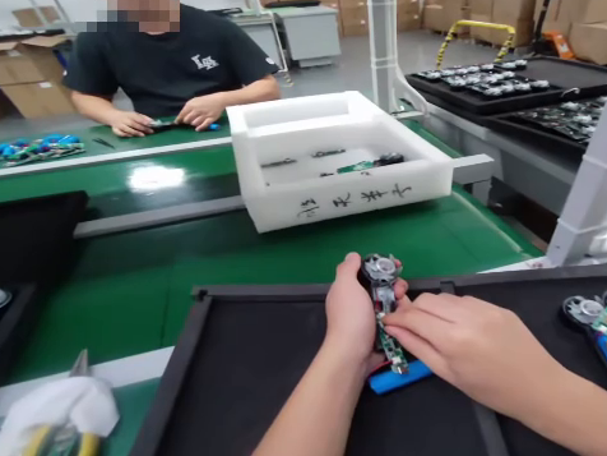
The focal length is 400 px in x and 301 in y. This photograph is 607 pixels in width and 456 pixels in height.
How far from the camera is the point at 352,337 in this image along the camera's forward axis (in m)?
0.347

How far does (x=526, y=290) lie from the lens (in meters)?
0.417

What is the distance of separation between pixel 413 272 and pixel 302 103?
640mm

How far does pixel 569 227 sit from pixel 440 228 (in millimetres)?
223

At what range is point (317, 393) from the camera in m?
0.317

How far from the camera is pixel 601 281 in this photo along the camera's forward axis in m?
0.407

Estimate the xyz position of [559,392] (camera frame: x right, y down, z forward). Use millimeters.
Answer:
(172, 146, 257)

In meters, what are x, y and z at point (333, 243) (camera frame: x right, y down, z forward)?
(0.051, 0.032, 0.641)

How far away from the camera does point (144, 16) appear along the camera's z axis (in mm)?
1017

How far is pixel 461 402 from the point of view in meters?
0.328

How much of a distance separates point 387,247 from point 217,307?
0.928ft

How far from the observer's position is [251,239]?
2.216ft

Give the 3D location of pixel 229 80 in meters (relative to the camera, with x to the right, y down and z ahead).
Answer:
(-0.212, -0.577, 1.166)

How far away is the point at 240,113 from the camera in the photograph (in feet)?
2.929

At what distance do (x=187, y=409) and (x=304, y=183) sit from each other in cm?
36.7

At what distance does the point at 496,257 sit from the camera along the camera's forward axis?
1.786ft
